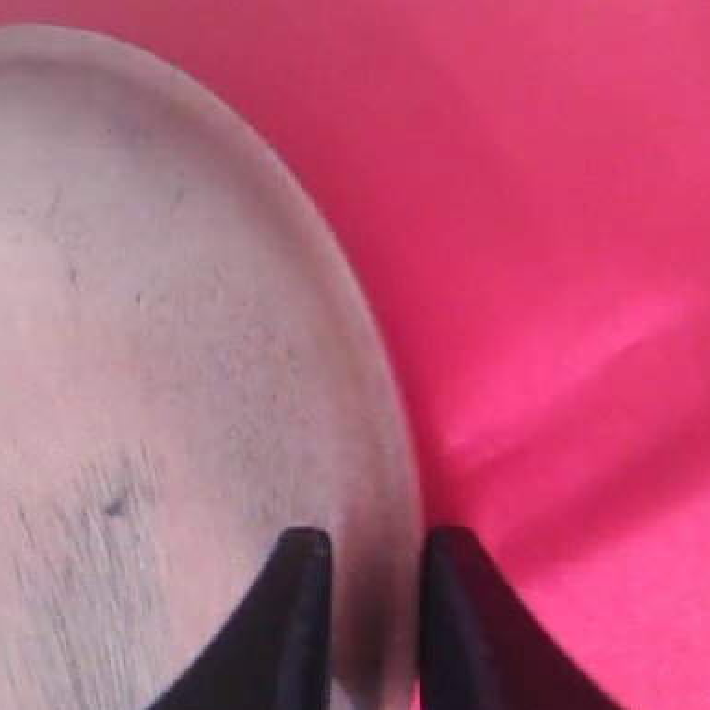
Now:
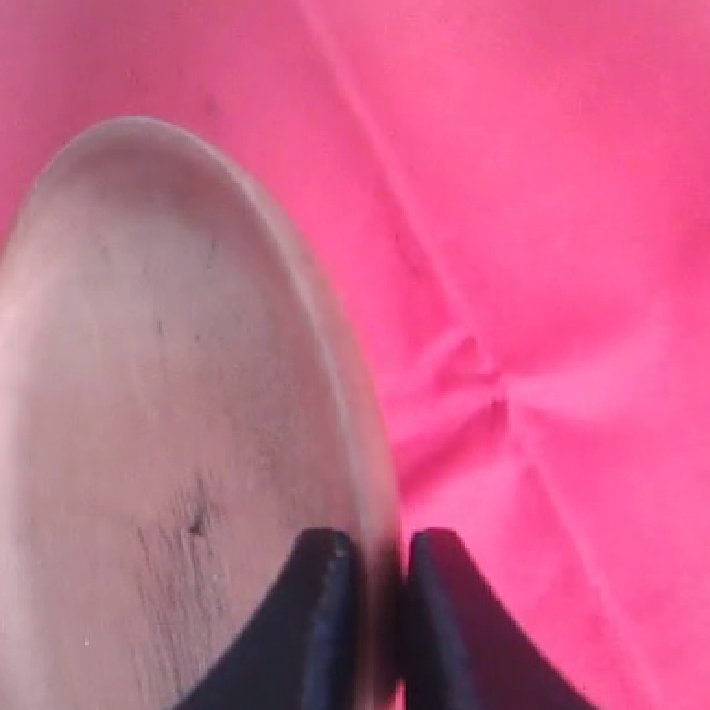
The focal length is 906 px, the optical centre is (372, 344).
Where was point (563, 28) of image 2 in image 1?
out of view
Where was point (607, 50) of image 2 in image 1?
out of view
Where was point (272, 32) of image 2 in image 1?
out of view
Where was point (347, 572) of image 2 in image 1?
on the gripper
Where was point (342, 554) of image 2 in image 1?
on the gripper
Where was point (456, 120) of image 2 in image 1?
out of view
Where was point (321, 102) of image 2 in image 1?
out of view
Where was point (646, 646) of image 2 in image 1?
out of view
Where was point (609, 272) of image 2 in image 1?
out of view
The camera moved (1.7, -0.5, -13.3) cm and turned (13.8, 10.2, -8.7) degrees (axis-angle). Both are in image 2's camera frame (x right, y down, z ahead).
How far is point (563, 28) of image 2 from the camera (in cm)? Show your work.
Same point in image 1: out of view, so can't triangulate
Estimated depth ≈ 24.8 cm
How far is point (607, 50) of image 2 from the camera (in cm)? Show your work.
Same point in image 1: out of view, so can't triangulate
Estimated depth ≈ 24.4 cm
